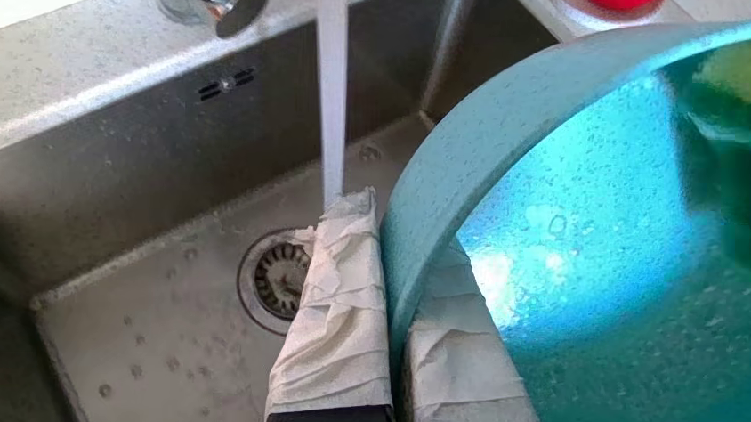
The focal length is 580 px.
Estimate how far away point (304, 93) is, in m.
0.533
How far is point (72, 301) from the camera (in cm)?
56.2
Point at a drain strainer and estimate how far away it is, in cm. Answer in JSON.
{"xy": [276, 260], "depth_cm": 59.9}
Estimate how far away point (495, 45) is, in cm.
53.7
